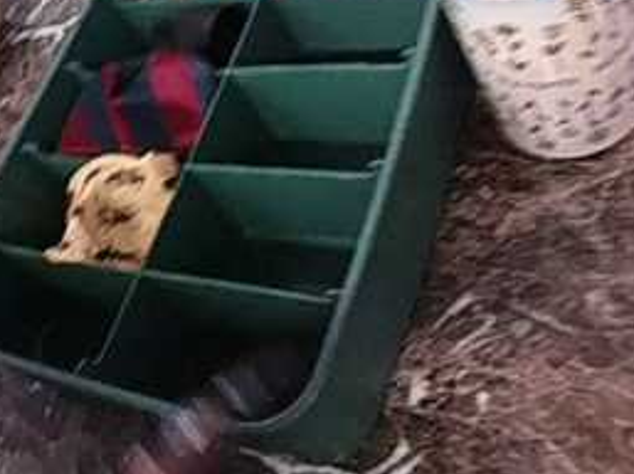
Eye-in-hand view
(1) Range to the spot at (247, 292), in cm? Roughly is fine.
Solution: The depth is 36 centimetres.
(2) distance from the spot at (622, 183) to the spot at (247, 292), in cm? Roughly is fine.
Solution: 18 centimetres
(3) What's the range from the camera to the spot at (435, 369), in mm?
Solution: It's 382 millimetres away.
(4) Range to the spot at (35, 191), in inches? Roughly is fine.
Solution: 18 inches, roughly.
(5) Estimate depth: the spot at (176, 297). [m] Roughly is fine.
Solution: 0.40 metres.
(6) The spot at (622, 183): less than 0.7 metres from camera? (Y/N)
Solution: Y
